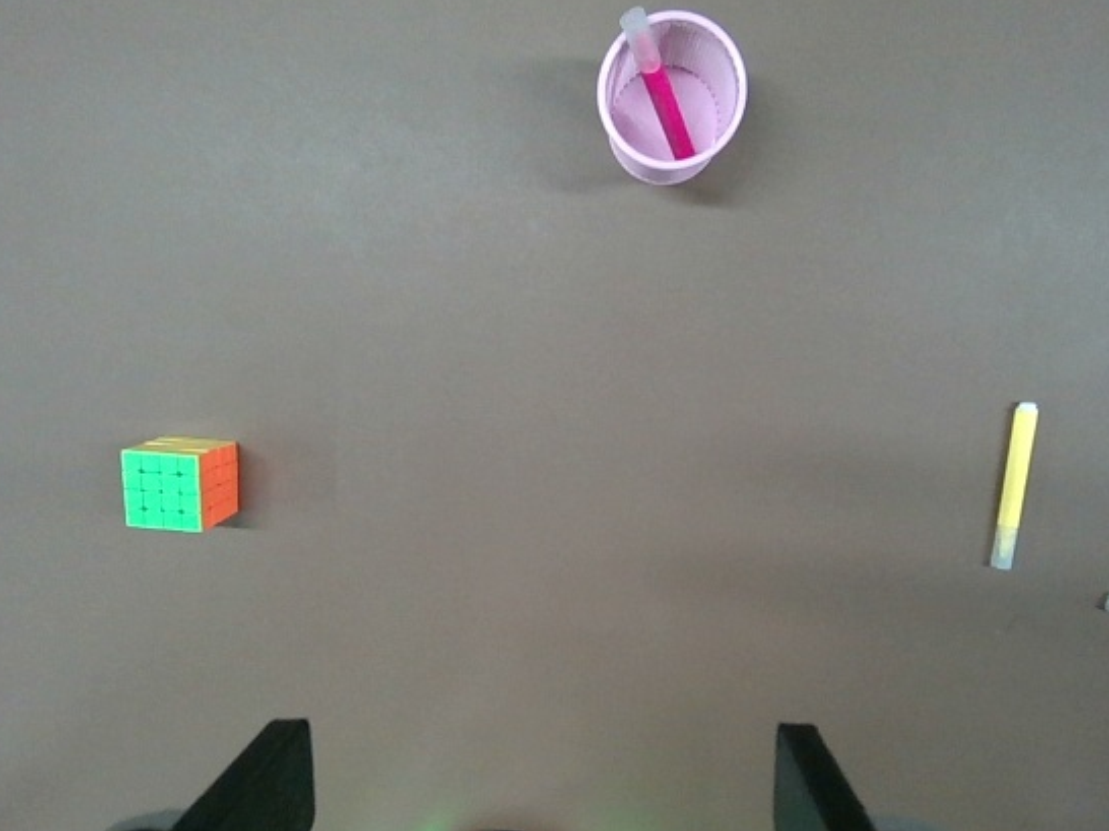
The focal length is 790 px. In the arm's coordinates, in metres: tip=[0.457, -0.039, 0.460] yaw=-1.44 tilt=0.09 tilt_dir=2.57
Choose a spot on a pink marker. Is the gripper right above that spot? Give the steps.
Pink marker: at (636, 25)
Going straight down, the gripper lands at: (614, 460)
Error right in the picture ≈ 0.020 m
Error up in the picture ≈ 0.271 m
Picture right, in the arm's axes = (cos(yaw), sin(yaw)) = (cos(-1.44), sin(-1.44)) = (0.130, -0.991)
Picture up, in the arm's axes = (-sin(yaw), cos(yaw)) = (0.991, 0.130)
Move = error right · picture right + error up · picture up = 0.020 · (0.130, -0.991) + 0.271 · (0.991, 0.130) = (0.271, 0.015) m
New position = tip + move = (0.457, -0.039) + (0.271, 0.015) = (0.728, -0.024) m
Distance to move = √(0.271² + 0.015²) = 0.271 m
Lined up (within 0.02 m)? 0.271 ≥ 0.02, so no
